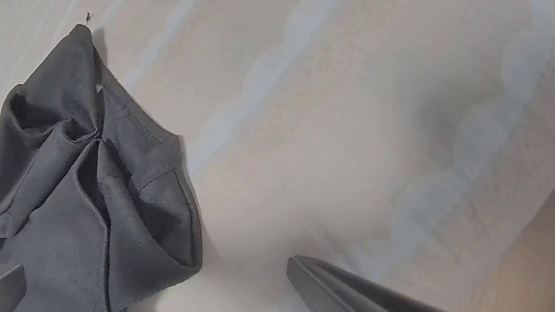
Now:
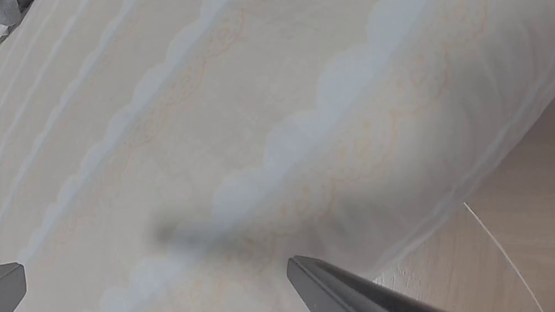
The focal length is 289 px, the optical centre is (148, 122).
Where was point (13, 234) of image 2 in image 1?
out of view
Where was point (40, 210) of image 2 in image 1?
out of view
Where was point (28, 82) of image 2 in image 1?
out of view
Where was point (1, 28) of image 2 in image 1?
out of view
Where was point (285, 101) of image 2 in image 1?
out of view
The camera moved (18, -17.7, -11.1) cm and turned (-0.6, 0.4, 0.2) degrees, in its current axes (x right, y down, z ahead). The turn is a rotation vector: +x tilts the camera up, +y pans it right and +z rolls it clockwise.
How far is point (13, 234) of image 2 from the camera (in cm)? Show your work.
In image 1: out of view, so can't triangulate
Depth ≈ 23.3 cm
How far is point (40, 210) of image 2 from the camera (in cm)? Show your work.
In image 1: out of view, so can't triangulate
Depth ≈ 20.5 cm
